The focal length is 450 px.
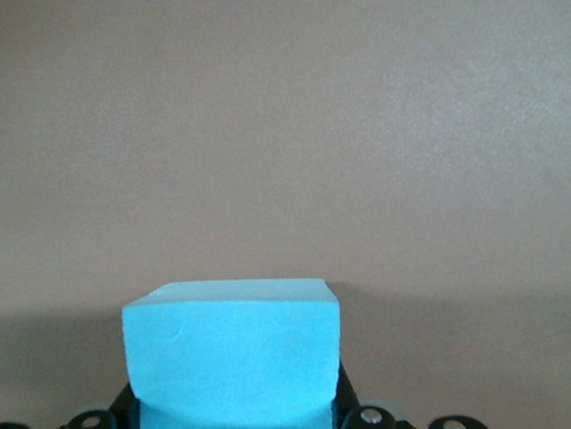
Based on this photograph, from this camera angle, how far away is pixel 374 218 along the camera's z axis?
19.9 centimetres

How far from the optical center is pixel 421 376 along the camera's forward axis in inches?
7.77

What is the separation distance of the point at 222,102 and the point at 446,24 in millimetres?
105

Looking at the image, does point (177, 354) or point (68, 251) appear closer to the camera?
point (177, 354)

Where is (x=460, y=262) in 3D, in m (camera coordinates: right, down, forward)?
(0.076, 0.021, 0.197)

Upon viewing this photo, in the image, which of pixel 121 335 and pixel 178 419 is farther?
pixel 121 335

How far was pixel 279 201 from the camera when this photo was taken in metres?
0.201

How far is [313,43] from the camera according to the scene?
0.201 metres

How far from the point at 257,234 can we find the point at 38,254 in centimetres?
10.3

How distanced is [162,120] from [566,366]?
208mm

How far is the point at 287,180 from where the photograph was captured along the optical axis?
0.201 meters

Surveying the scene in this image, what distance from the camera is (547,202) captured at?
0.196m

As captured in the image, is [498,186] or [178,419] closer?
[178,419]

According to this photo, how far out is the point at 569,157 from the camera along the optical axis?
19.6 cm

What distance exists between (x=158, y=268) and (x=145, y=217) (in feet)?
0.079

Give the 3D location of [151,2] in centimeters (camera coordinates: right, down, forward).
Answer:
(-6.3, -9.8, 20.4)

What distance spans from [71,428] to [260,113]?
0.464 feet

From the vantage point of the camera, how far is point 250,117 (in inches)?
7.94

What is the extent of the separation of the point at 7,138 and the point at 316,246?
0.154m

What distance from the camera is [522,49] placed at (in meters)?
0.198

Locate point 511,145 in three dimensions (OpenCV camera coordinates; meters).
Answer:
(0.099, -0.030, 0.197)
